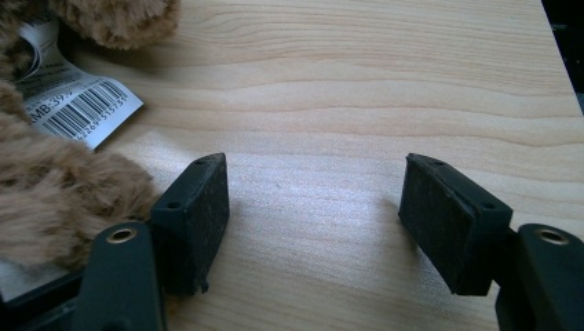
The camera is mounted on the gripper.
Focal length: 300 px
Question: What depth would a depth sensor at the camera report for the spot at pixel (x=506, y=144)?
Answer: around 0.12 m

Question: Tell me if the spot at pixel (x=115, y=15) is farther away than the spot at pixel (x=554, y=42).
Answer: no

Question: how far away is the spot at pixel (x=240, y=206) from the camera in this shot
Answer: around 0.11 m

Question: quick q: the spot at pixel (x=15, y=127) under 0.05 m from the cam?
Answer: no

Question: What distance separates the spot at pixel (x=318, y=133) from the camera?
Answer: around 0.12 m

